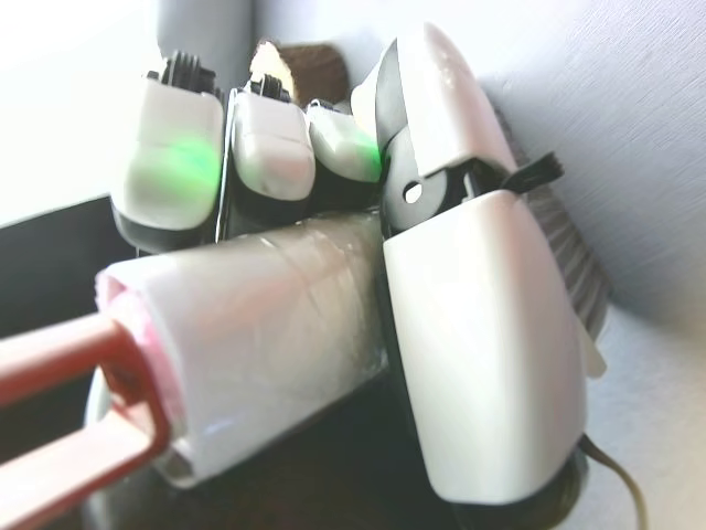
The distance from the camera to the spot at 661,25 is 0.12 m.
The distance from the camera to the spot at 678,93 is 0.12 m.
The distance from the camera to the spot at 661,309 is 0.17 m.
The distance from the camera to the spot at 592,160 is 0.16 m.
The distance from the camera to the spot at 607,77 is 0.14 m.
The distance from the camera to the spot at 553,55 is 0.15 m.
